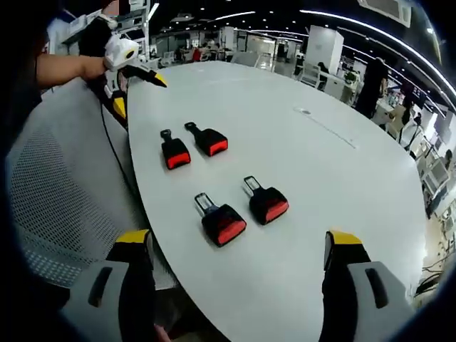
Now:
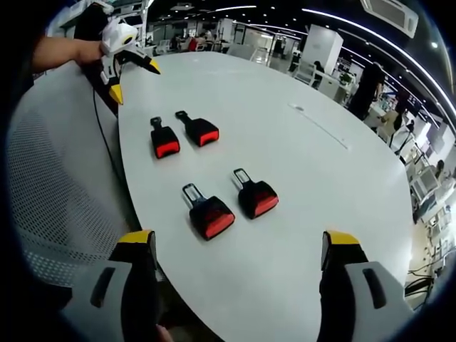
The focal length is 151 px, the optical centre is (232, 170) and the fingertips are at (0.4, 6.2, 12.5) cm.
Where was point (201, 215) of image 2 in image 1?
[214, 223]
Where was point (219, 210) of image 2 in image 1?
[230, 217]
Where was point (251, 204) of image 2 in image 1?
[262, 210]
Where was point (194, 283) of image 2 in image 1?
[207, 288]
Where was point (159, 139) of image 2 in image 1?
[169, 151]
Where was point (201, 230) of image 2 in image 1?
[213, 237]
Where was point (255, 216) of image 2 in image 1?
[266, 222]
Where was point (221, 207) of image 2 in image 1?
[233, 214]
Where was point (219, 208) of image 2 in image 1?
[231, 215]
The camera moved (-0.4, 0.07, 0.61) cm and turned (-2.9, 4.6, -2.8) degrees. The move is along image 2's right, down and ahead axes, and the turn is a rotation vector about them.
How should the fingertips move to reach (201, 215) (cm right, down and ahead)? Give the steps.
Match in image 1: (214, 223)
Lens distortion: small
Without the rotation = (214, 223) rotated by (2.9, -4.6, 2.8) degrees = (200, 214)
Shift in x = 200 - 201 = -1 px, too small to triangulate
Estimated depth ≈ 19.4 cm
Right of the camera ≈ -4.1 cm
Down from the camera ≈ 6.0 cm
Offset = (right, down, depth) - fingertips = (-4.1, 6.0, 19.4) - (0.4, 6.2, 12.5) = (-4.5, -0.2, 6.9) cm
Between the fingers? no
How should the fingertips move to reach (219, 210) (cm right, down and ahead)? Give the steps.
Match in image 1: (230, 217)
Lens distortion: small
Without the rotation = (230, 217) rotated by (2.9, -4.6, 2.8) degrees = (216, 208)
Shift in x = 216 - 219 = -3 px, too small to triangulate
Estimated depth ≈ 20.2 cm
Right of the camera ≈ -1.9 cm
Down from the camera ≈ 5.4 cm
Offset = (right, down, depth) - fingertips = (-1.9, 5.4, 20.2) - (0.4, 6.2, 12.5) = (-2.3, -0.8, 7.7) cm
Between the fingers? no
